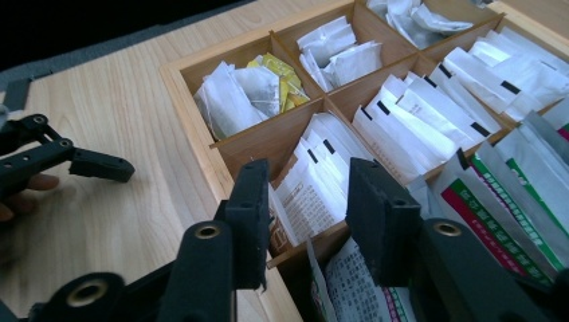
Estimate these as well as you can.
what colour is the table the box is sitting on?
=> light wood, kind of beige
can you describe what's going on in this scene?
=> a wooden box split into compartments sits on a light wood table, with lots of small packets sorted into it. a black gripper is reaching over the box from the bottom of the view. off to the left there's another black gripper-like device with someone's fingers near it.
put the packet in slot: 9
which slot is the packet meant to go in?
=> slot 9
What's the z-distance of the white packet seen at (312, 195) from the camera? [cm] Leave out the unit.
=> 16.0
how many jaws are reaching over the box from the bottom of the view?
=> two
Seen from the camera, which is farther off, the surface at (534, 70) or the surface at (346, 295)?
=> surface at (534, 70)
